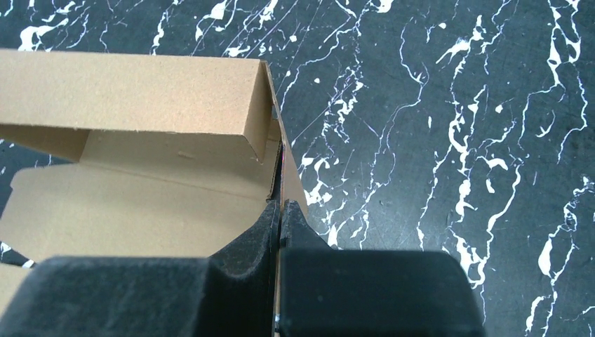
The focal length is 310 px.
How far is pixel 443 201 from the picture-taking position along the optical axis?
0.785ft

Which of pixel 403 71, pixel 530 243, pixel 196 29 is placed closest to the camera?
pixel 530 243

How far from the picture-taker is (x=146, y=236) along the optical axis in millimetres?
235

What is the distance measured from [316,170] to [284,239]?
161mm

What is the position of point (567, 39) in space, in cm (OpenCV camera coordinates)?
(23.5, -11.5, 26.4)

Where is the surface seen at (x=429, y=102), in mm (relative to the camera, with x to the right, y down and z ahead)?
(112, -59, 258)

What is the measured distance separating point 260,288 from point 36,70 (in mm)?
190

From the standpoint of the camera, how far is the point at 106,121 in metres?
0.155

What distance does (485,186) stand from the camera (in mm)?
240

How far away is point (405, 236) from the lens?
235mm

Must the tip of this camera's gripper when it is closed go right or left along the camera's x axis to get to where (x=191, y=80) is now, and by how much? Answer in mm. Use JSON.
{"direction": "left", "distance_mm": 47}

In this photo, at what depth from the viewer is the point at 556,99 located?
25.2 cm

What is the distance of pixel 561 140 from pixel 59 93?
0.353 meters

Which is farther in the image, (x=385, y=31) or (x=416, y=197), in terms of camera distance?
(x=385, y=31)

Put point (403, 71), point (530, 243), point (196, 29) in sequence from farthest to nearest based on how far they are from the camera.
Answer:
point (196, 29), point (403, 71), point (530, 243)

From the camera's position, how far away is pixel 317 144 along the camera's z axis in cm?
25.6

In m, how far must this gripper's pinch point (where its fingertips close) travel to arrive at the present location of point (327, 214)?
0.100

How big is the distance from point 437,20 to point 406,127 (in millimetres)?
109

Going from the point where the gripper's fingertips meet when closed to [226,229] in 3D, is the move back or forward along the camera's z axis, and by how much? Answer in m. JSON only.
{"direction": "forward", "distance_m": 0.084}

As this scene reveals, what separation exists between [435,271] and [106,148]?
11.20 inches

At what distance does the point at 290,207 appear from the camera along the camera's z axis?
128 mm

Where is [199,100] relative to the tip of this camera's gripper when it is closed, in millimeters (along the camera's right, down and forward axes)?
(-42, -53, 4)

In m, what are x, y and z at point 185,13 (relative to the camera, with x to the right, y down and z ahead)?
(-0.109, -0.154, 0.293)

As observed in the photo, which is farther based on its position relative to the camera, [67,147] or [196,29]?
[196,29]

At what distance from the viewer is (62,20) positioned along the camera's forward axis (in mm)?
300

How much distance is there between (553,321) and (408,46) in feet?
0.793
